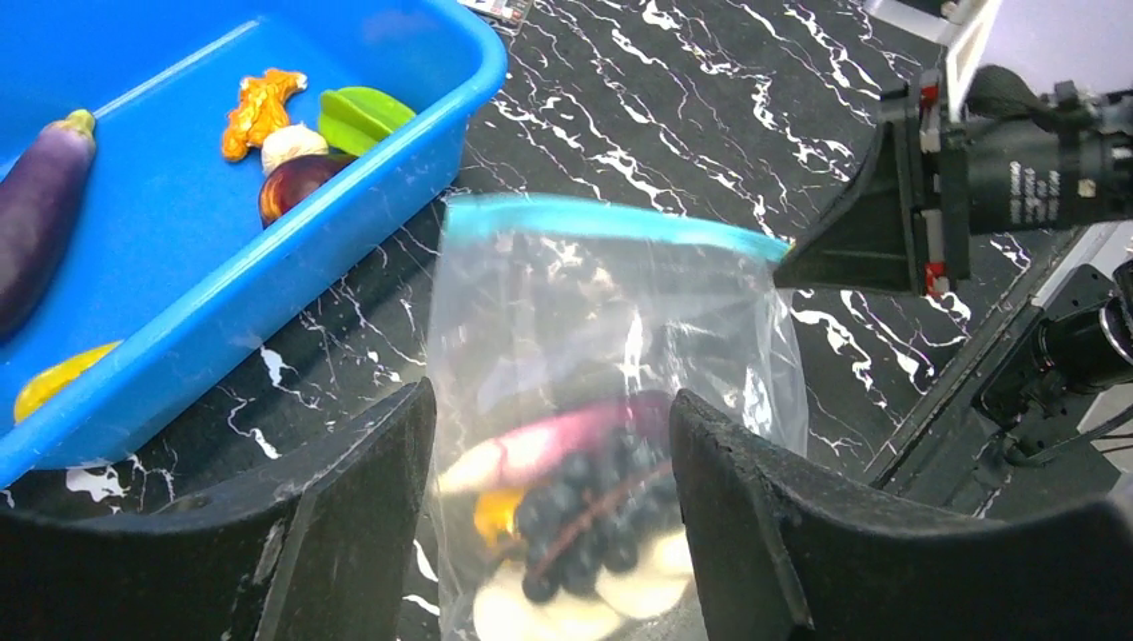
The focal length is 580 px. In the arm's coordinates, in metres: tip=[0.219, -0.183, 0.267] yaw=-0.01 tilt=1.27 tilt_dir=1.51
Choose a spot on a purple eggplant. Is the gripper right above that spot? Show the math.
Purple eggplant: at (44, 180)
Spot straight below the gripper: (495, 499)
Gap right in the picture ≈ -0.320 m
Gap up in the picture ≈ 0.200 m
Picture right, in the arm's axes = (cos(yaw), sin(yaw)) = (cos(-0.01), sin(-0.01)) = (1.000, -0.010)
Picture up, in the arm's axes = (-sin(yaw), cos(yaw)) = (0.010, 1.000)
Move = gap right × picture right + gap up × picture up = -0.320 × (1.000, -0.010) + 0.200 × (0.010, 1.000) = (-0.318, 0.203) m
New position = tip + move = (0.219, -0.183) + (-0.318, 0.203) = (-0.099, 0.020) m
Distance to move = √((-0.318)² + 0.203²) = 0.377 m
Lined up (within 0.02 m)? 0.377 ≥ 0.02, so no
